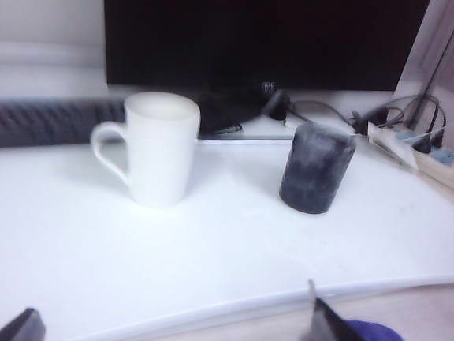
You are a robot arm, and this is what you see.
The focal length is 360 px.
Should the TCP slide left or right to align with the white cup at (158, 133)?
Left.
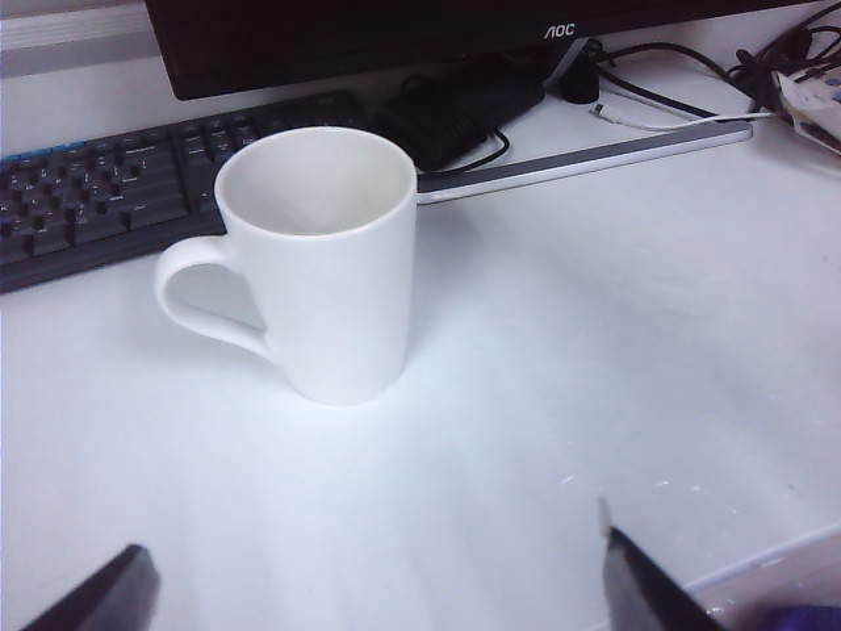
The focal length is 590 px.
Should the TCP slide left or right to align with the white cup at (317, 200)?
Left.
